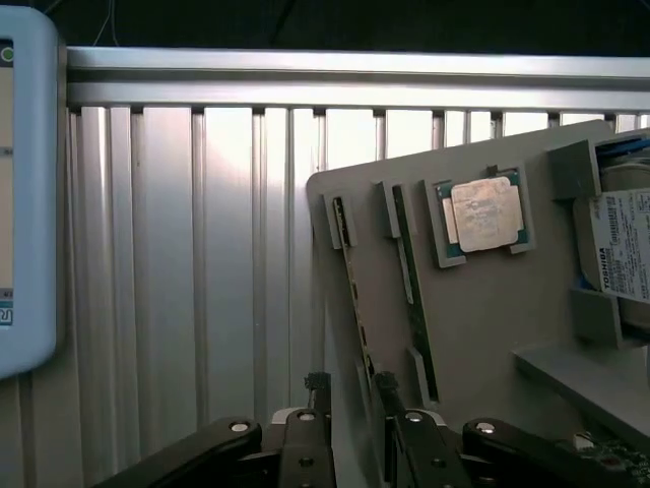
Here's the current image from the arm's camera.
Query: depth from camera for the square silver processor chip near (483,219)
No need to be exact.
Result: Around 25 centimeters
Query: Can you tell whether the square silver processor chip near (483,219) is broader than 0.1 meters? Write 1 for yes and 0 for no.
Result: 0
